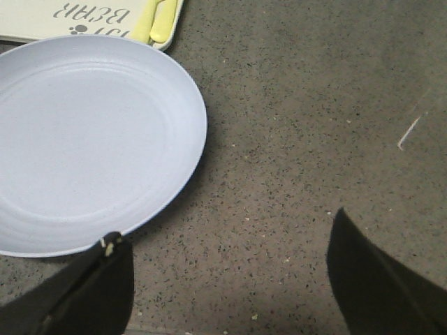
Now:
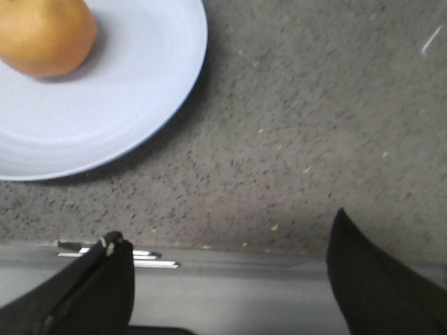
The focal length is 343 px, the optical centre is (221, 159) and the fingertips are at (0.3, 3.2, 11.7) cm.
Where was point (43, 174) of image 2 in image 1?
[43, 252]
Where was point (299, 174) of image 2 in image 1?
[280, 263]
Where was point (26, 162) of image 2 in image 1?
[29, 239]
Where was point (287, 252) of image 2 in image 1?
out of view
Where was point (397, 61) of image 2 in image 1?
[369, 162]
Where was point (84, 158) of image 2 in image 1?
[84, 238]
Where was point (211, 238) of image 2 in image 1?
[194, 325]
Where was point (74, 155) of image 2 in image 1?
[74, 234]
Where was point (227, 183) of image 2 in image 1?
[213, 268]
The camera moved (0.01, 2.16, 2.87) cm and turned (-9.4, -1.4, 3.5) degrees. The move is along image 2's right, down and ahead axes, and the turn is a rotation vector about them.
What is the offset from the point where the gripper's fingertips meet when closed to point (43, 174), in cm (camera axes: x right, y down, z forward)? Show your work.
Same point in image 1: (43, 252)
Lens distortion: small
Corrected for the turn = (43, 252) rotated by (9.4, 1.4, -3.5) degrees = (63, 203)
Shift in y = 203 − 174 = 29 px
Pixels from centre = 203 − 159 = 44 px
Depth = (focal length × move down − pixels from centre × move ahead) / shift = (343 × 2.16 − 44 × 2.87) / 29 = (740.88 − 126.28) / 29 = 614.6 / 29 = 21.2 cm
Right of the camera = (x − centre x) × depth / focal length = (43 − 221) × 21.2 / 343 = -11.0 cm
Down from the camera = (y − centre y) × depth / focal length = (174 − 159) × 21.2 / 343 = 0.9 cm
From the fingertips = (right, down, depth) − fingertips = (-11.0, 0.9, 21.2) − (0.3, 3.2, 11.7) = (-11.3, -2.3, 9.5) cm
Between the fingers? no
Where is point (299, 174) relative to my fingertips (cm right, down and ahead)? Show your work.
Same point in image 1: (280, 263)
Lens distortion: small
Corrected for the turn = (280, 263) rotated by (9.4, 1.4, -3.5) degrees = (291, 200)
Shift in y = 200 − 174 = 26 px
Pixels from centre = 200 − 159 = 41 px
Depth = (focal length × move down − pixels from centre × move ahead) / shift = (343 × 2.16 − 41 × 2.87) / 26 = (740.88 − 117.67) / 26 = 623.21 / 26 = 24.0 cm
Right of the camera = (x − centre x) × depth / focal length = (299 − 221) × 24.0 / 343 = 5.5 cm
Down from the camera = (y − centre y) × depth / focal length = (174 − 159) × 24.0 / 343 = 1.0 cm
From the fingertips = (right, down, depth) − fingertips = (5.5, 1.0, 24.0) − (0.3, 3.2, 11.7) = (5.2, -2.2, 12.3) cm
Between the fingers? no
